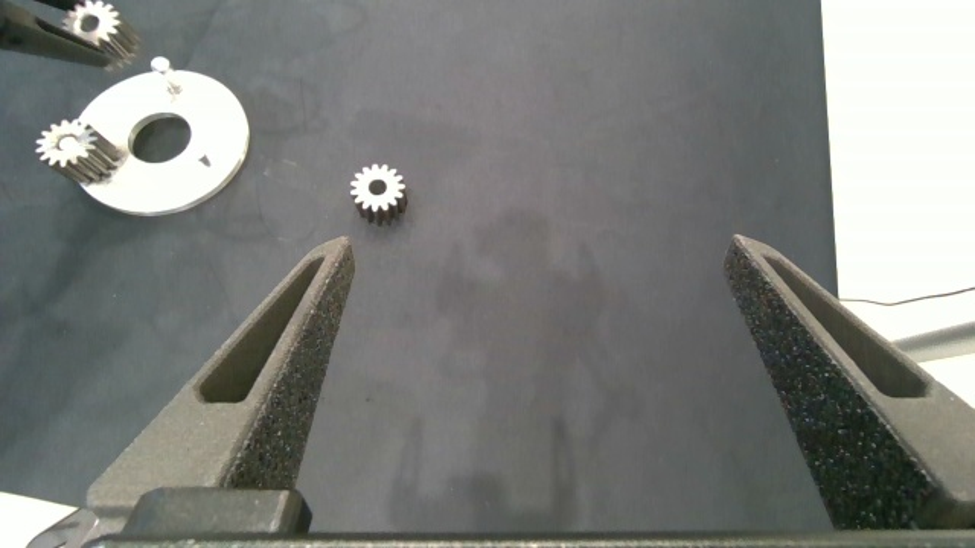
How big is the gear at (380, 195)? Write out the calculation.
True size ≈ 4.6 cm
Opposite edges: (369, 168), (390, 220)
Size in pixels = √((390 - 369)² + (220 - 168)²) = 56 px
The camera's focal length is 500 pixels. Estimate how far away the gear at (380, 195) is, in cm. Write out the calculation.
Distance = focal length × true size / size in pixels = 500 × 4.6 / 56 = 41.1 cm
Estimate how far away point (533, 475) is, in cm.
35.4
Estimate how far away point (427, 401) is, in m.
0.365
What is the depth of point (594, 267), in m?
0.409
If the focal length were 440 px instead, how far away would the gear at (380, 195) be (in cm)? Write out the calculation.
Distance = focal length × true size / size in pixels = 440 × 4.6 / 56 = 36.1 cm
